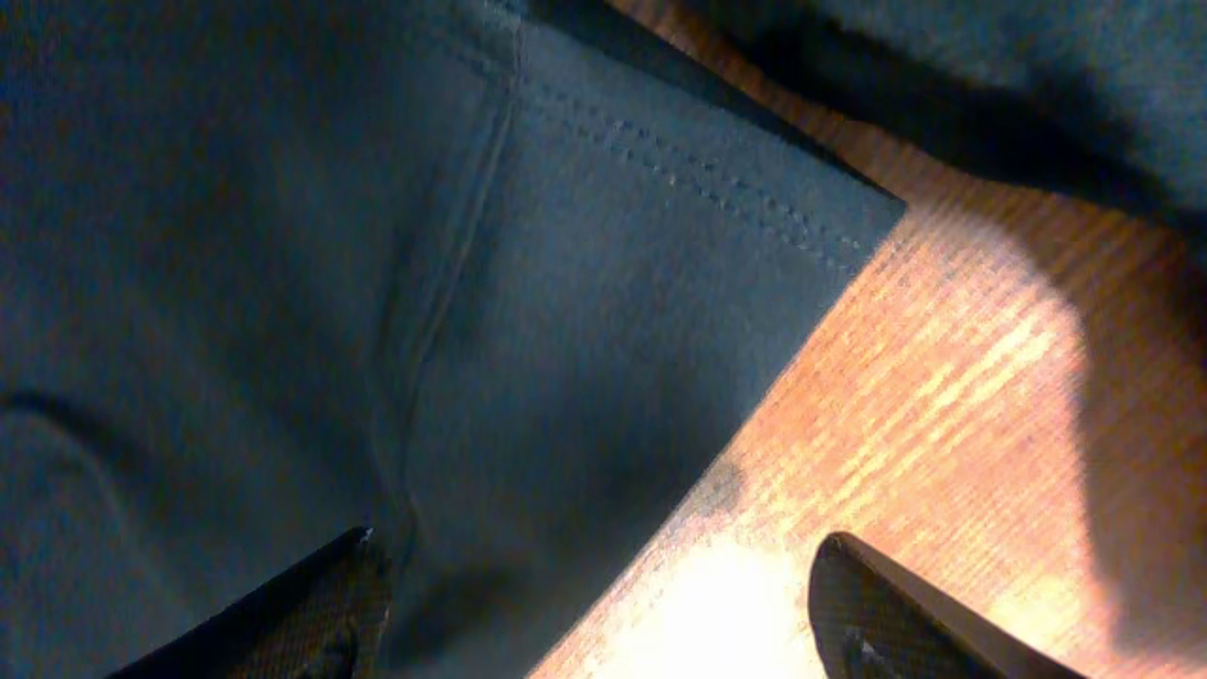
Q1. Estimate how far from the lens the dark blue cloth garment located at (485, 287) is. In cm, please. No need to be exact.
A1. 10 centimeters.

